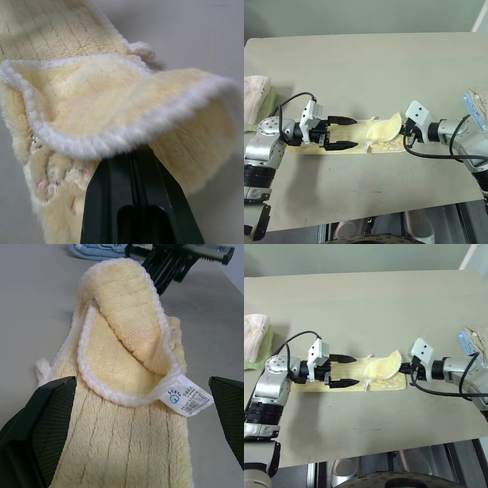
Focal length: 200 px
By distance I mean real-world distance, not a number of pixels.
The distance of point (158, 169) from point (14, 57) is about 15.4 centimetres.
Relative to the camera, point (93, 167) sits at a depth of 8.4 centimetres.
The z-distance from the camera to point (52, 30) is 17.4 centimetres.
Behind point (158, 169), at a greater camera distance, sits point (14, 57), by 9.0 centimetres.
Of the two, point (44, 82) and point (44, 55), the farther is point (44, 55).
